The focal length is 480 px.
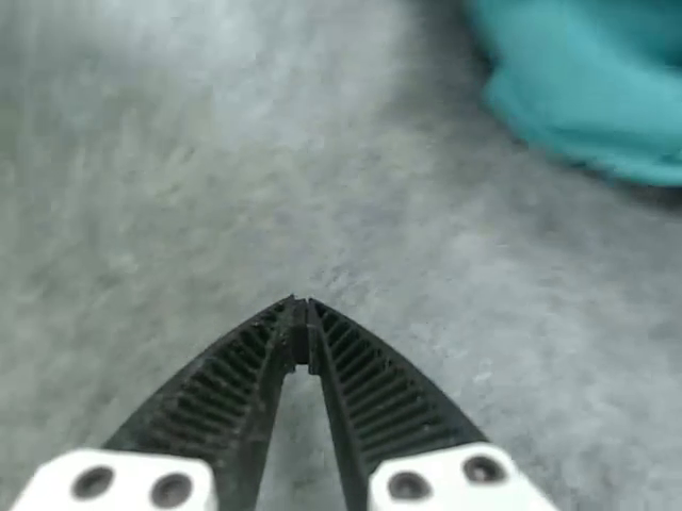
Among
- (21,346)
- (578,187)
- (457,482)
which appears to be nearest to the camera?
(457,482)

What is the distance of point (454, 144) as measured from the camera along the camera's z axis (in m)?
0.156

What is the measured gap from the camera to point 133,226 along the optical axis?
14.3 centimetres

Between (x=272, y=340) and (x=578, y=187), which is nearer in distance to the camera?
(x=272, y=340)

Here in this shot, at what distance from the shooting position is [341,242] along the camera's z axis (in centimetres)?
14.9

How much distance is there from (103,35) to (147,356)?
0.326 ft

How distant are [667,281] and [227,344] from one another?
14.1cm

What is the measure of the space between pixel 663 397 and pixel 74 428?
0.578 feet

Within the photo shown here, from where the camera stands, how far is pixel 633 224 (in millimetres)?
159

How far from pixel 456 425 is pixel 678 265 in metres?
0.118

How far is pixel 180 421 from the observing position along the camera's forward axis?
8.8cm

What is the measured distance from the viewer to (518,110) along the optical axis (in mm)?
156

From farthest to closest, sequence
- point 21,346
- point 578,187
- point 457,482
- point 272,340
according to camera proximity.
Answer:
point 578,187 → point 21,346 → point 272,340 → point 457,482

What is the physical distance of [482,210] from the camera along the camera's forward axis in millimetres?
154

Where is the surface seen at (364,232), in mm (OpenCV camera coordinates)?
(9, -5, 150)

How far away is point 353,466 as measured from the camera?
85 mm

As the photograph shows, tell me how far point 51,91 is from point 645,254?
7.61 inches

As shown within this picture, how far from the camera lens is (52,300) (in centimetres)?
13.8

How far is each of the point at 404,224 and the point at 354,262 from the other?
0.066 ft

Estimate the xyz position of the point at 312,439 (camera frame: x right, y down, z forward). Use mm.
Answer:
(-7, 55, 140)

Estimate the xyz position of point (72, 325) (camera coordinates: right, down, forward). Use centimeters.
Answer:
(-7.4, 2.2, 13.8)

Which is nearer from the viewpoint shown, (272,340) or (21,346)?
(272,340)

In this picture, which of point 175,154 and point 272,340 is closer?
point 272,340
